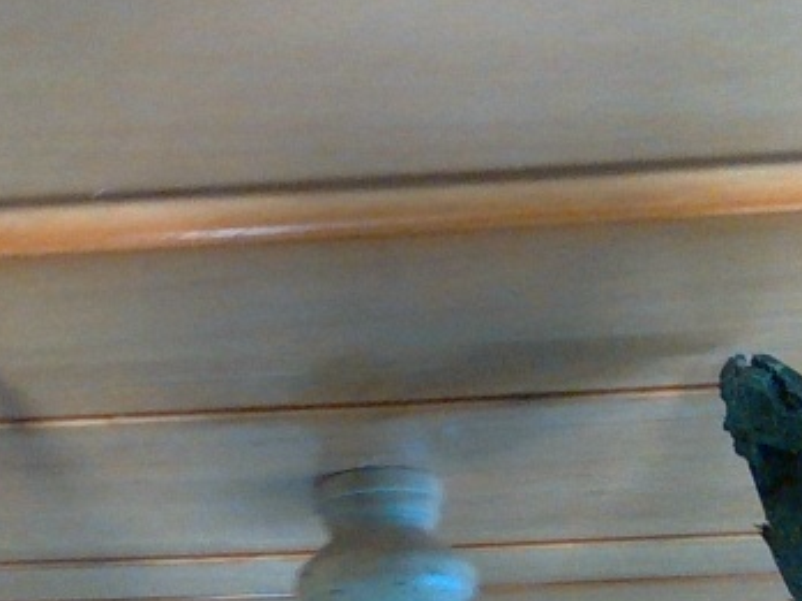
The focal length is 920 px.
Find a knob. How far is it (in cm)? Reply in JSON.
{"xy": [383, 576], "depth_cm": 13.0}
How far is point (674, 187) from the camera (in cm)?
7.7
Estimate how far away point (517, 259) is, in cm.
8.2
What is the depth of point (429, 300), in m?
0.087
